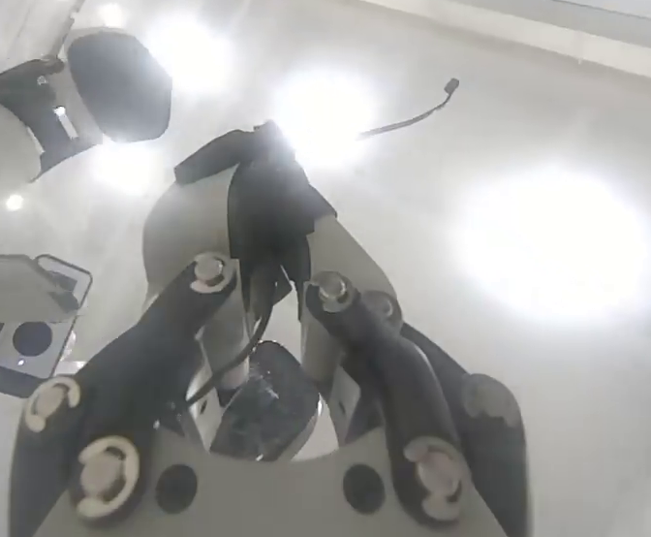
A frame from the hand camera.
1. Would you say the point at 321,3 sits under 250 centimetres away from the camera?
nope
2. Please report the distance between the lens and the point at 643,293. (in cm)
From where the picture was taken, the point at 643,293 is about 357 centimetres away.
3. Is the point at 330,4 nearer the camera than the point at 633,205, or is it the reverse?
Between the point at 330,4 and the point at 633,205, the one more in the foreground is the point at 633,205.
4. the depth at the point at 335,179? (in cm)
The point at 335,179 has a depth from the camera of 427 centimetres.
